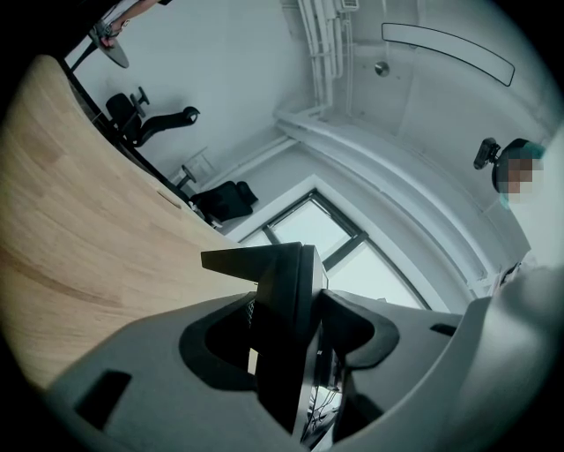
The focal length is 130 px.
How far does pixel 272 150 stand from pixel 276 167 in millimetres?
246

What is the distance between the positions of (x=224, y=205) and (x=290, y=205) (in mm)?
867

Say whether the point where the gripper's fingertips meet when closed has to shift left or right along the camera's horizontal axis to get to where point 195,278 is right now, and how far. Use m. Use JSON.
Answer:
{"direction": "left", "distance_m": 0.246}

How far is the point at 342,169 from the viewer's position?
1.477m

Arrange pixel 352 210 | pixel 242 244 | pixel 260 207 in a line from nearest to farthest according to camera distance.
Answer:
pixel 352 210
pixel 260 207
pixel 242 244

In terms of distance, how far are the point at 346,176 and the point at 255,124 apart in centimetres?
155.3

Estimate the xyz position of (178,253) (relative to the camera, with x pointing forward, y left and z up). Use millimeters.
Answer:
(292, 283, -71)

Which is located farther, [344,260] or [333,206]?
[333,206]

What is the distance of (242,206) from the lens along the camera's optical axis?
1.502m

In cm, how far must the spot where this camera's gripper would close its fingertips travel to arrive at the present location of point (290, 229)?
164.8

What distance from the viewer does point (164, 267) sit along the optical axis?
22.3 centimetres

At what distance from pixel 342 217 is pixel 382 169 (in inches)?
28.10

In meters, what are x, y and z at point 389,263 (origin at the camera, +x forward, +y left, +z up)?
(1.243, -1.155, -0.410)

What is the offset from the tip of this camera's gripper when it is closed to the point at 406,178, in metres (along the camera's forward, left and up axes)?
(0.694, -0.937, 0.430)

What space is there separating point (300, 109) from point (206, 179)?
1963 mm

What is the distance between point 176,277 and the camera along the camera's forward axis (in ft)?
0.789

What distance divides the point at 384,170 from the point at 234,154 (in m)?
2.038

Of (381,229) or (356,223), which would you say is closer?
(381,229)

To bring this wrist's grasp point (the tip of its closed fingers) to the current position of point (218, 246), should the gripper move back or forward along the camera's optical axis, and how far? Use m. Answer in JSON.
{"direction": "forward", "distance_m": 0.440}

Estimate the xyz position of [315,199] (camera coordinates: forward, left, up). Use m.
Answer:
(1.807, -0.413, 0.384)

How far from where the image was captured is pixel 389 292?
1.157m

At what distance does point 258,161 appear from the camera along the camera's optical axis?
1.738m

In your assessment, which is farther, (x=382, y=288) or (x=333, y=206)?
(x=333, y=206)

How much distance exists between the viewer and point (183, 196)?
1106 mm

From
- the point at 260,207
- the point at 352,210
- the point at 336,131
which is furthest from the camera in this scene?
the point at 260,207

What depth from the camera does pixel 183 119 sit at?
3.124 ft

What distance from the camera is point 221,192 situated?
1.433 m
